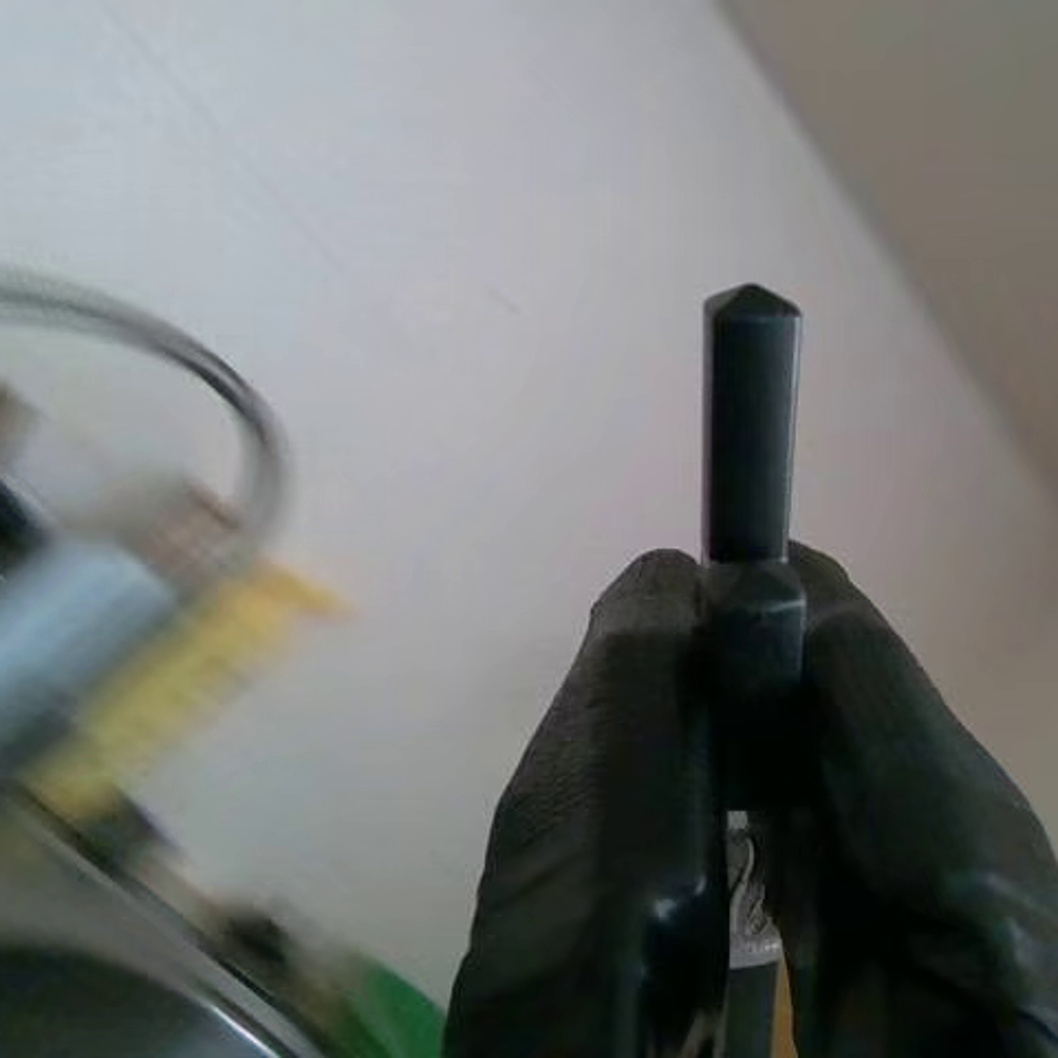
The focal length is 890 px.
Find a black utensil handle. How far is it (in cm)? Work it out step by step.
Pixel: (750, 422)
Opposite edges: (752, 285), (752, 560)
Apparent span = 560 - 285 = 275 px
Physical span ~ 2.4 cm
Depth = focal length * physical span / apparent span = 890 * 2.4 / 275 = 7.8 cm
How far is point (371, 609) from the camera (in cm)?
61.8
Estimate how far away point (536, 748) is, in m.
0.068
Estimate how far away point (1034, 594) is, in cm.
86.9
